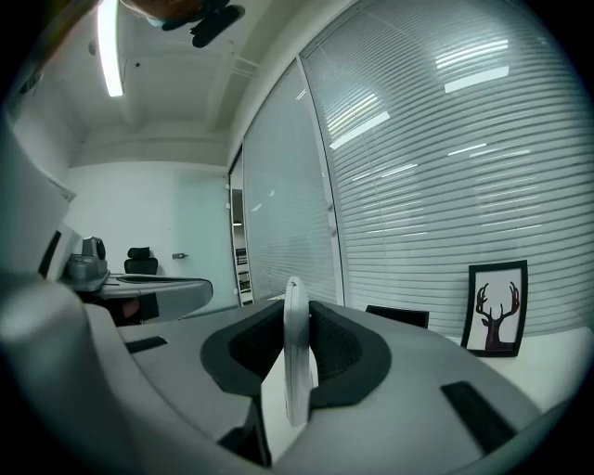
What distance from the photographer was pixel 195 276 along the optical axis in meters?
1.73

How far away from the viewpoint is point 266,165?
3.131ft

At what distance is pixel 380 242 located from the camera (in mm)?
401

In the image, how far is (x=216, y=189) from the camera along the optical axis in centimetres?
206.0

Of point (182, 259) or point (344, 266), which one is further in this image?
point (182, 259)

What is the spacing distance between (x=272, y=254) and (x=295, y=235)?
0.31m

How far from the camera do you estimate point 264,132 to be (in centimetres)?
98.2

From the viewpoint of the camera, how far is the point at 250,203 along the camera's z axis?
1258 mm

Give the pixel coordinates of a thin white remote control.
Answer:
[295,372]

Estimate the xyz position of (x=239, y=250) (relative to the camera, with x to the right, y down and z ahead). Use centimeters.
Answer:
(-95.8, 27.1, 217.2)

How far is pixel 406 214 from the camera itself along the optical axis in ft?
1.10

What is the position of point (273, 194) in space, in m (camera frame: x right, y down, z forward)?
(-0.166, -0.256, 0.889)

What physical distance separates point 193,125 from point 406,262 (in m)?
3.46

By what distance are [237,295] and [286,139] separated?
225.7 cm

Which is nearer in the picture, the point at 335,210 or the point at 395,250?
the point at 395,250

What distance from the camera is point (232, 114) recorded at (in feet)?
6.51

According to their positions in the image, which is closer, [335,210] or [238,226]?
[335,210]

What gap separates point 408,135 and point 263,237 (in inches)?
39.71
